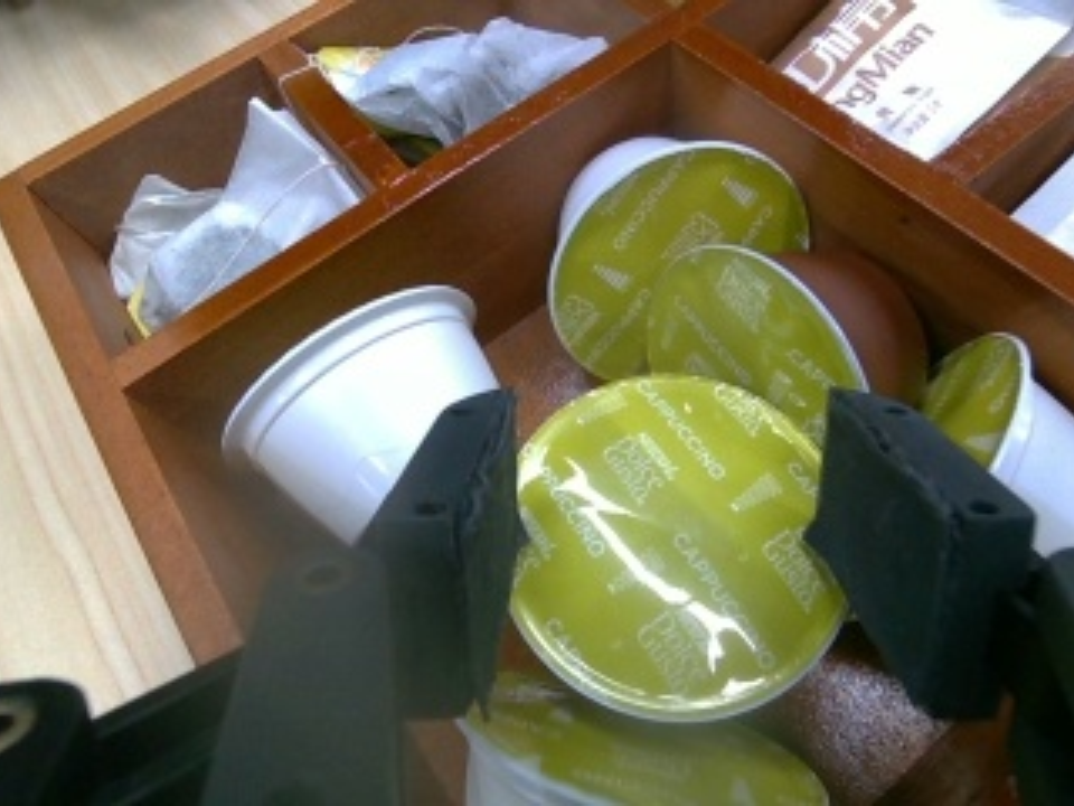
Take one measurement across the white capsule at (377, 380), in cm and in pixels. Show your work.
Physical span: about 4.7 cm
Edges: (280, 486), (462, 290)
Apparent span = sqrt((462 - 280)^2 + (486 - 290)^2) = 267 px
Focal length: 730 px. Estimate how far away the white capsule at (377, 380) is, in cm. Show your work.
Depth = focal length * physical span / apparent span = 730 * 4.7 / 267 = 12.9 cm
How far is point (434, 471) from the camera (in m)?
0.078
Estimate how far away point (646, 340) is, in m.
0.149
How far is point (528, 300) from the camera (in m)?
0.171
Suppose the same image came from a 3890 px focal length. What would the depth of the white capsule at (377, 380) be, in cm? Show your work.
Depth = focal length * physical span / apparent span = 3890 * 4.7 / 267 = 68.5 cm
